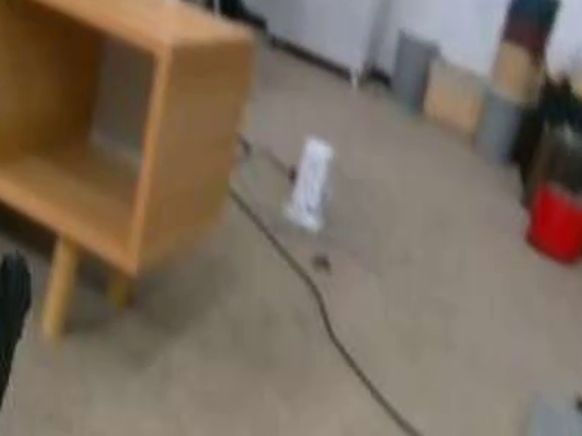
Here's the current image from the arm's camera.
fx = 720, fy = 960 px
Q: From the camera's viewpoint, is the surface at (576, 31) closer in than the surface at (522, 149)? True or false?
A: False
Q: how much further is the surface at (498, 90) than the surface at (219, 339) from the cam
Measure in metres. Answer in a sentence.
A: It's 2.07 m farther away.
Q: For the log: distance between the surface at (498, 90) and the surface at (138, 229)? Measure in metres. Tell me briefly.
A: roughly 2.65 m
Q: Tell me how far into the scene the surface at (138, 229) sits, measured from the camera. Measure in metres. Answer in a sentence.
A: The depth is 0.98 m.
